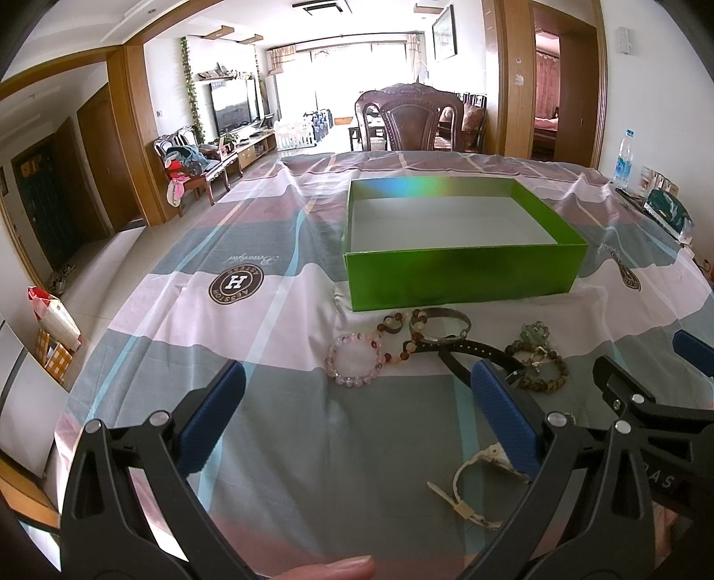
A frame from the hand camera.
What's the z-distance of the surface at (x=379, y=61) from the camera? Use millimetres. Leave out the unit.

4277

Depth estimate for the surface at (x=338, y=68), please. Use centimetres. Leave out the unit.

439.3

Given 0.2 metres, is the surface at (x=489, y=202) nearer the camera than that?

No.

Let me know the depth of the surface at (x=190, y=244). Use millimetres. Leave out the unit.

453

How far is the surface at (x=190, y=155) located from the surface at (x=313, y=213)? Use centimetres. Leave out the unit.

290.0

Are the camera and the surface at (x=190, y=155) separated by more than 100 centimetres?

Yes.

